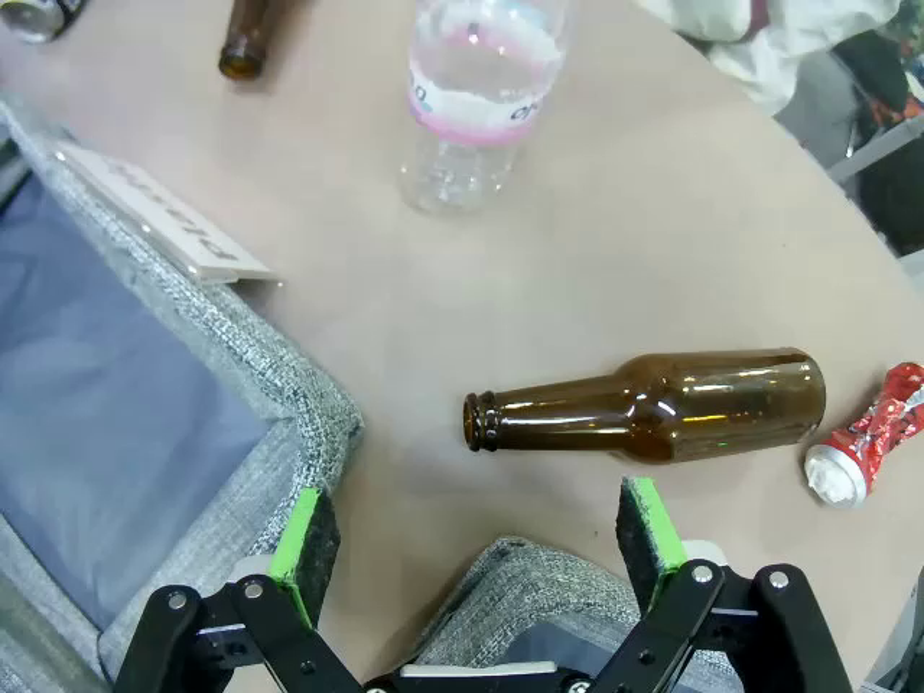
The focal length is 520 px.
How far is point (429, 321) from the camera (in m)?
0.26
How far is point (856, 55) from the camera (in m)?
1.30
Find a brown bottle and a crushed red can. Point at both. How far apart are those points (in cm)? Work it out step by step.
Brown bottle: pixel (672, 407), depth: about 22.6 cm
Crushed red can: pixel (842, 465), depth: about 24.6 cm
Gap in the image plane: about 13.3 cm
Depth gap = 24.6 - 22.6 = 2.0 cm
Total distance = sqrt(gap in the image plane^2 + depth gap^2) = sqrt(13.3^2 + 2.0^2) = 13.4 cm
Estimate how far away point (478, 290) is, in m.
0.27
